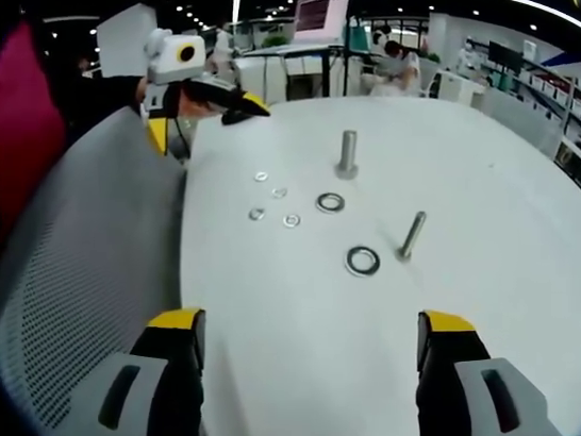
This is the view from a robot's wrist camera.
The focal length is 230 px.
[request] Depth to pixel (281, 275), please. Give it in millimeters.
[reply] roughly 206 mm
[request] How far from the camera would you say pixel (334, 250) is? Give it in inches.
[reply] roughly 8.8 in
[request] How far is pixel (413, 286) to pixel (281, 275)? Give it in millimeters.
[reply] roughly 126 mm
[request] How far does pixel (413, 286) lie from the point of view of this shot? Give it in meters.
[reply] roughly 0.184 m
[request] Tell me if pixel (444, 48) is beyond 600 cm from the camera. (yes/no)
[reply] no
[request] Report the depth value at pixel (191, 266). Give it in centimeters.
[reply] roughly 21.8 cm
